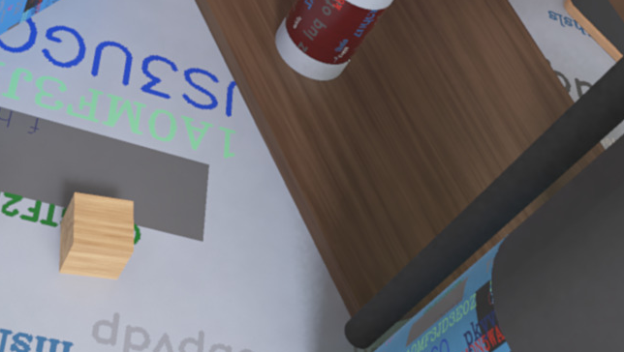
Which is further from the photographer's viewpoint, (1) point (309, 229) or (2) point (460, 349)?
(1) point (309, 229)

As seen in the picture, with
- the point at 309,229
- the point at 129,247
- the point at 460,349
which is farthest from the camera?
the point at 309,229

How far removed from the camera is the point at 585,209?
0.982ft

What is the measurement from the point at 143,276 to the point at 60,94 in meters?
0.112

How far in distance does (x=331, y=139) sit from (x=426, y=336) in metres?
0.204

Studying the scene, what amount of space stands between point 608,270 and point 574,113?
0.087m

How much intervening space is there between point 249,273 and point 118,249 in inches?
3.22

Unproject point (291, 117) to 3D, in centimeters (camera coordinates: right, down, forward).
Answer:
(-1.2, -3.4, 55.0)

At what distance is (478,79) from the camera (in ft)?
2.129

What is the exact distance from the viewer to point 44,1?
0.520m

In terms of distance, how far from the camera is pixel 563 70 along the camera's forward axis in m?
0.721

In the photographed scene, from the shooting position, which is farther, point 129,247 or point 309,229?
point 309,229

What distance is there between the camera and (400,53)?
2.059ft

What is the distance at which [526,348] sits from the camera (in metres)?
0.319

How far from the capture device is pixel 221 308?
469 mm

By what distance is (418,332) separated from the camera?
38.0cm

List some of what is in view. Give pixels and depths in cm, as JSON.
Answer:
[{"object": "block", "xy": [96, 236], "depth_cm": 42.9}]

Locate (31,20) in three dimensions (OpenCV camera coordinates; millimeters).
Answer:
(-152, -84, 520)
